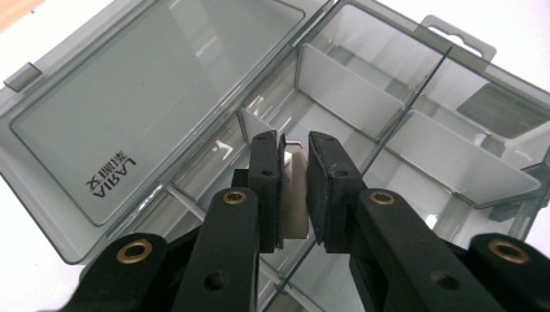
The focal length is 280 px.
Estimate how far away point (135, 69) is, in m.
0.185
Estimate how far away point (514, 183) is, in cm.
12.3
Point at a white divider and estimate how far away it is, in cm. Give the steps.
Position in the image: (350, 96)
Edges: (301, 64), (388, 121)
Size in pixels = √((388 − 301)² + (121 − 64)²) = 104 px
Actual size ≈ 5.6 cm
Distance = focal length × actual size ÷ size in pixels = 280 × 5.6 ÷ 104 = 15.1 cm
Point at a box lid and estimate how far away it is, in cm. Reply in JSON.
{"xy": [105, 113], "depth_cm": 17.4}
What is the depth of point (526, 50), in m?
0.194
